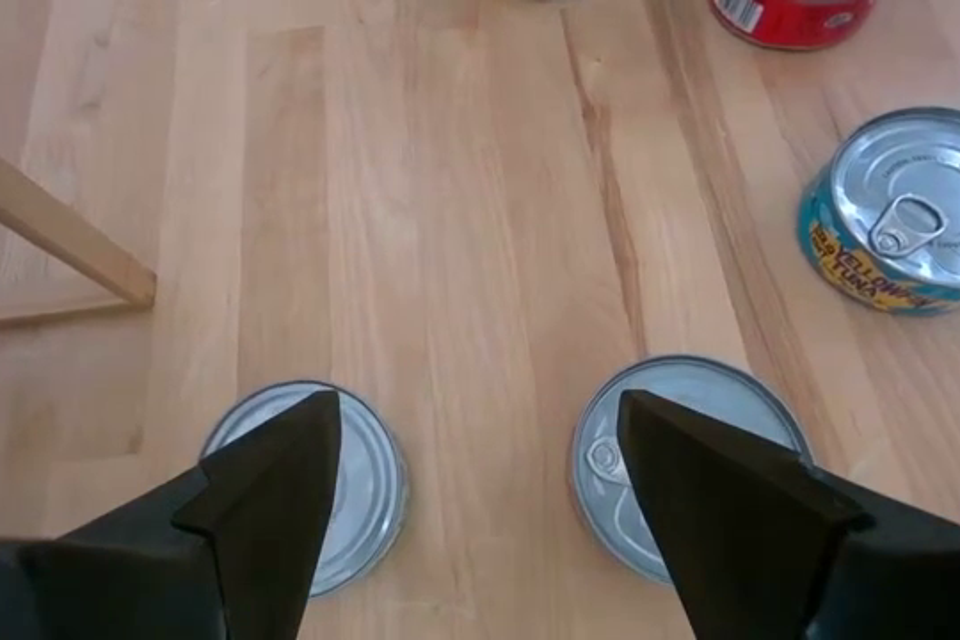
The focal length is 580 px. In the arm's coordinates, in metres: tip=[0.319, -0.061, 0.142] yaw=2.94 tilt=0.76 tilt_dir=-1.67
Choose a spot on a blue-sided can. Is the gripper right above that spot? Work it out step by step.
Blue-sided can: pixel (893, 230)
Where the gripper would land: (483, 506)
Error right in the picture ≈ 0.172 m
Error up in the picture ≈ 0.102 m
Picture right, in the arm's axes = (cos(yaw), sin(yaw)) = (cos(2.94), sin(2.94)) = (-0.980, 0.200)
Picture up, in the arm's axes = (-sin(yaw), cos(yaw)) = (-0.200, -0.980)
Move = error right × picture right + error up × picture up = 0.172 × (-0.980, 0.200) + 0.102 × (-0.200, -0.980) = (-0.189, -0.066) m
Target = tip + move = (0.319, -0.061) + (-0.189, -0.066) = (0.130, -0.127) m
Length of the move = √((-0.189)² + (-0.066)²) = 0.200 m
Lined up (within 0.02 m)? 0.200 ≥ 0.02, so no
